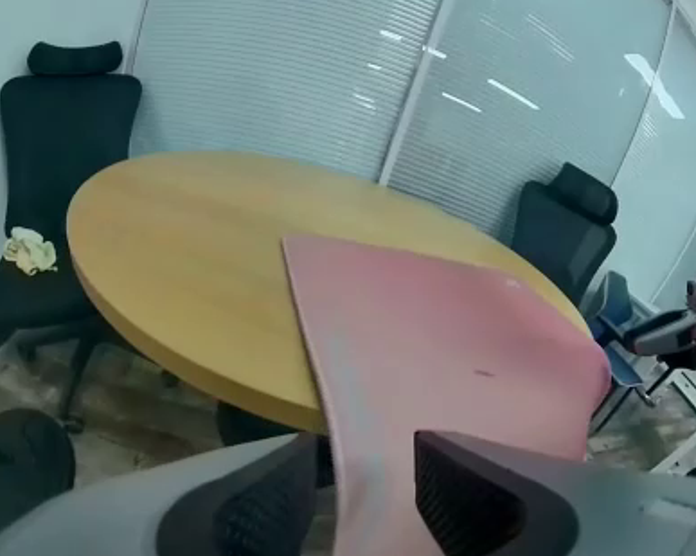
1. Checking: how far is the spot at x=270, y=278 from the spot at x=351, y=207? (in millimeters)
about 334 millimeters
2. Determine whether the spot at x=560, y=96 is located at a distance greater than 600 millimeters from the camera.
yes
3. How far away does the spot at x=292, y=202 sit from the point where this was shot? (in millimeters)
about 446 millimeters
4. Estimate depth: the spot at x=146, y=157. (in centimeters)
about 48 centimeters
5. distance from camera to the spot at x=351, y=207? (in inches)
about 21 inches
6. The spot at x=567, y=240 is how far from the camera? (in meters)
about 1.02 meters
